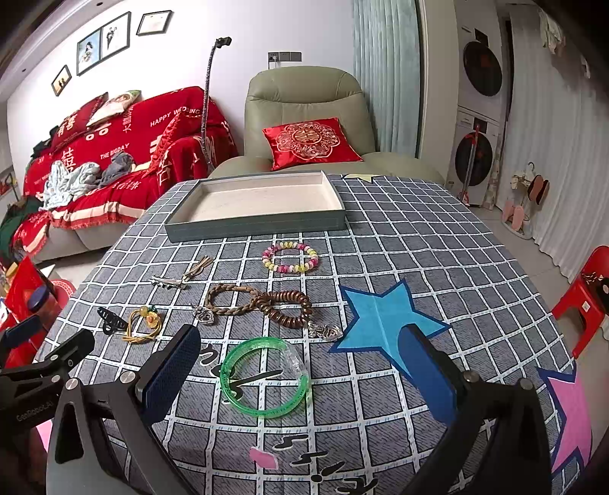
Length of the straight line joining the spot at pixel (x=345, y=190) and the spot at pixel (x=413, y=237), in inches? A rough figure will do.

8 inches.

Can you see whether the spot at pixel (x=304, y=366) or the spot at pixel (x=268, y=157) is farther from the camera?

The spot at pixel (x=268, y=157).

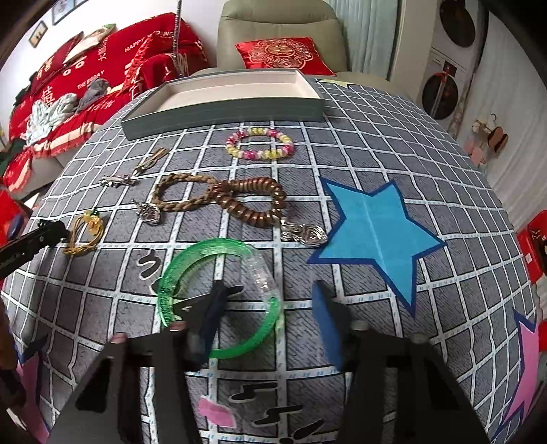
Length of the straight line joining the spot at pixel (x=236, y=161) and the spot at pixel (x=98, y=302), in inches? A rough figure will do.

7 inches.

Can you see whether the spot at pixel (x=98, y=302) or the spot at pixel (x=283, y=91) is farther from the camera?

The spot at pixel (x=283, y=91).

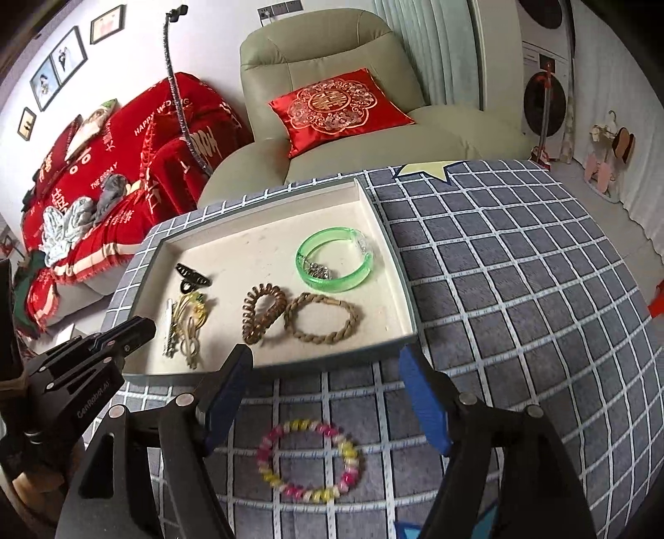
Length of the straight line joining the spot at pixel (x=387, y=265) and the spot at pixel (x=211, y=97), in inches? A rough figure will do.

57 inches.

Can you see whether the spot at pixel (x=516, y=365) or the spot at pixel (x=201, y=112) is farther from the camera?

The spot at pixel (x=201, y=112).

